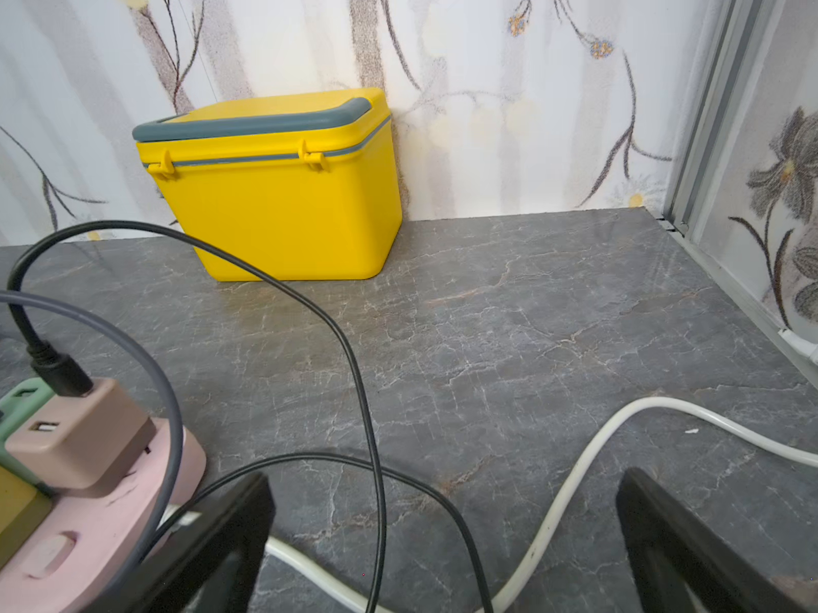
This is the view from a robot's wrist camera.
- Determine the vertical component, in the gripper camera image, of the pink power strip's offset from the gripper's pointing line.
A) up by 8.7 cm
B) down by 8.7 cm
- B
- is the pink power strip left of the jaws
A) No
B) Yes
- B
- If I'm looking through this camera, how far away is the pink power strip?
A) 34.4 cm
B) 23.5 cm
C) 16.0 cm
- C
